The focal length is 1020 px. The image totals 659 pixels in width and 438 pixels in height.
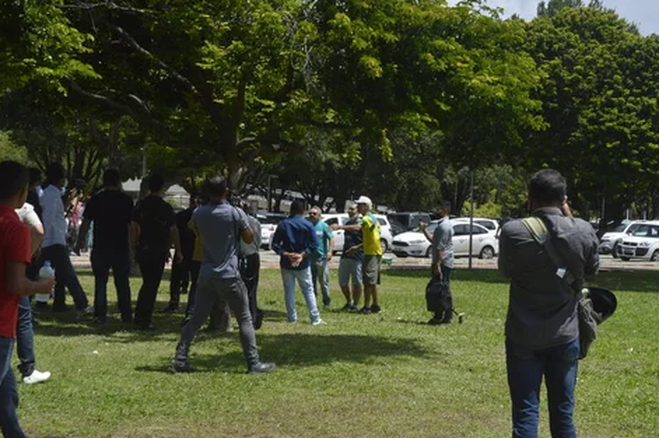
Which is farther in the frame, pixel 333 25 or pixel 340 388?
pixel 333 25

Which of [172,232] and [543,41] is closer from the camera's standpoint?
[172,232]

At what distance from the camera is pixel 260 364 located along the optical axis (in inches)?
365

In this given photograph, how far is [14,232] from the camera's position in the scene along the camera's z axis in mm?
4992

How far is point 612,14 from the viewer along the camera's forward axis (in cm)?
3110

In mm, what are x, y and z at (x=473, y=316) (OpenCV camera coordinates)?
(2189, 1488, 15429)

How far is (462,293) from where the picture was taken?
2078 centimetres

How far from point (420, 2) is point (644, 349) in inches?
192

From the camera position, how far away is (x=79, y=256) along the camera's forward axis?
28719 millimetres

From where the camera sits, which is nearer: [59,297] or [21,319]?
[21,319]

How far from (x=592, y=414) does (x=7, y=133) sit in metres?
40.9

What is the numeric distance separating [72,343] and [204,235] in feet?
9.48

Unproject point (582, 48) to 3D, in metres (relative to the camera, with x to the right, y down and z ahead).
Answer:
(7.21, -4.86, 28.85)

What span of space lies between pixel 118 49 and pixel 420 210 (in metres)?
46.5

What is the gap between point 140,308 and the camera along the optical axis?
12.5m

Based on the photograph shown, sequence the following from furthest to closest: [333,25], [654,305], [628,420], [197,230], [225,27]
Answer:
[654,305], [225,27], [333,25], [197,230], [628,420]

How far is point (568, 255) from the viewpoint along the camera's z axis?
5191 millimetres

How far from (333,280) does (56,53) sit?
39.1 feet

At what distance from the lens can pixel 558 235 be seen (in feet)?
17.0

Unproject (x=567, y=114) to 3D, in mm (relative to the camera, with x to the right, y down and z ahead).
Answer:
(6562, -2895, 27959)

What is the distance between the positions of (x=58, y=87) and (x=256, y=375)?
19.4 ft

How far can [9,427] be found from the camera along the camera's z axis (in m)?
5.46

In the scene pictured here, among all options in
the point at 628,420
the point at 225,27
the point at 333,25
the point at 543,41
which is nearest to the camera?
the point at 628,420
